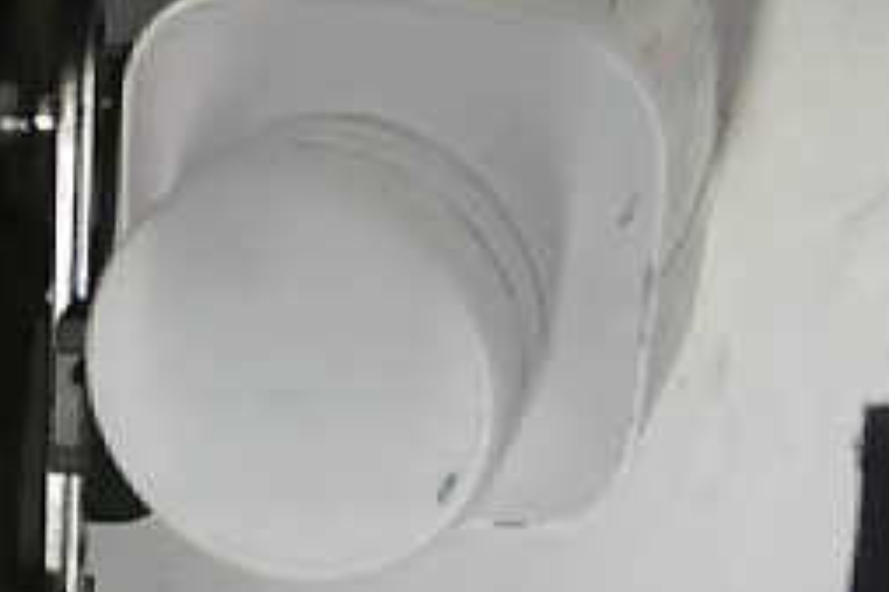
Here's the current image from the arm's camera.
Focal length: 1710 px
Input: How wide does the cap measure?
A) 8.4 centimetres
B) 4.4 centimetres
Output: B
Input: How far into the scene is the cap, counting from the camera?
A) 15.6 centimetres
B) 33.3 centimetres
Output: A
